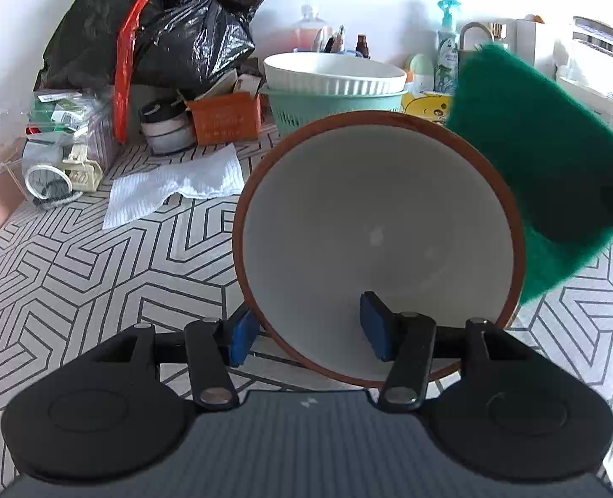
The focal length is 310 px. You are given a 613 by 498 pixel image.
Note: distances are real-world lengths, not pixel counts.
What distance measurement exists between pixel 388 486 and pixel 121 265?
0.228 metres

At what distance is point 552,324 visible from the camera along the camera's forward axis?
144 millimetres

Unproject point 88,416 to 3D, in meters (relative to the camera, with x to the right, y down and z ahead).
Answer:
(-0.043, 0.034, 0.044)

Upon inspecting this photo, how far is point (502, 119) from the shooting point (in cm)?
8.3

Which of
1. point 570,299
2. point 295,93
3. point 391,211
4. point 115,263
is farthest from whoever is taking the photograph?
point 295,93

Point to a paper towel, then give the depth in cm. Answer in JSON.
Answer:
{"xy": [174, 190], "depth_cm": 25.6}

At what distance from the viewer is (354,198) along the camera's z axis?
11.0 centimetres

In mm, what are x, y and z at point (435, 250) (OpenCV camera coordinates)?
(47, 1, 108)

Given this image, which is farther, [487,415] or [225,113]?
[225,113]

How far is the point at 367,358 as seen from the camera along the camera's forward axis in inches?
4.82

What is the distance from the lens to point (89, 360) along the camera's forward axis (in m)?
0.064

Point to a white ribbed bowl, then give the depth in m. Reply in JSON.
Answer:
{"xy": [334, 76], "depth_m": 0.215}

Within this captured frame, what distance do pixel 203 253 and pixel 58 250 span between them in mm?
156

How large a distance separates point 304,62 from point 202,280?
258 millimetres

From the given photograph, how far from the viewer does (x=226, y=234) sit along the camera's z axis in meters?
0.229

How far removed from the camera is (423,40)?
467 millimetres

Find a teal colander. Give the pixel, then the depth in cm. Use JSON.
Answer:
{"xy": [304, 110], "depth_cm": 24.2}

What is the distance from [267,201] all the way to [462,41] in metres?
0.599

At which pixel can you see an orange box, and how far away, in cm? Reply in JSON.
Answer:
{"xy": [224, 118], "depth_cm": 34.5}

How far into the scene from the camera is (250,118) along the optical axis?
350mm

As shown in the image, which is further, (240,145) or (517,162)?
(240,145)
